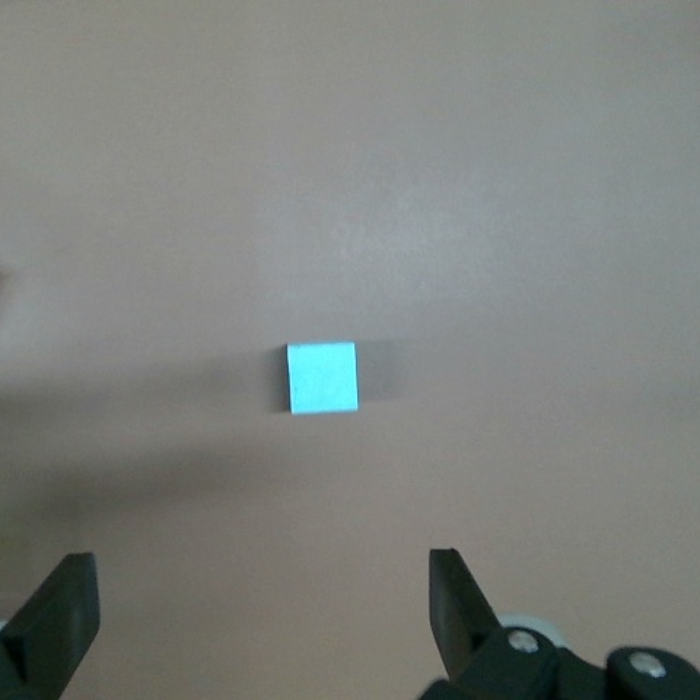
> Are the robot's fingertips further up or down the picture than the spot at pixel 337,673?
In the picture, the robot's fingertips appear further up.
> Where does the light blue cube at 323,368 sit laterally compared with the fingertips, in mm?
Probably 32 mm right.
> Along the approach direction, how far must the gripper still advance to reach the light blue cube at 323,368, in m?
Approx. 0.330 m.
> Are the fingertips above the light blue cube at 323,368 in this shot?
No.
